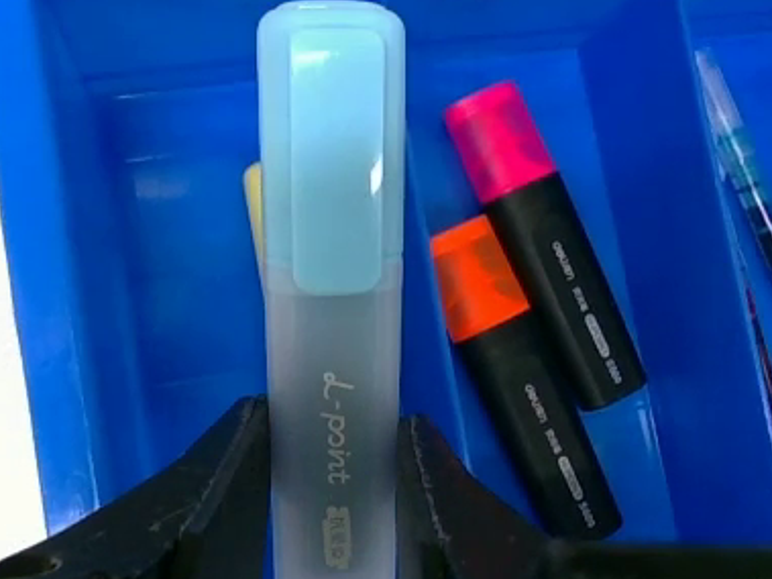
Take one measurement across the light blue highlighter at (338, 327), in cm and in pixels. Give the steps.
Physical size ≈ 2.2 cm
Edges: (267, 327), (400, 327)
Size in the image = 400 − 267 = 133 px
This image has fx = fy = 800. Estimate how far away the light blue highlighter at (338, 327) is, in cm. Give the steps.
Distance = focal length × physical size / size in the image = 800 × 2.2 / 133 = 13.2 cm
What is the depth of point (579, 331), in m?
0.246
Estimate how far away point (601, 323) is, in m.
0.247
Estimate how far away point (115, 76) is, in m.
0.228
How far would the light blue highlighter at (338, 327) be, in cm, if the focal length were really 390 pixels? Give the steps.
Distance = focal length × physical size / size in the image = 390 × 2.2 / 133 = 6.5 cm
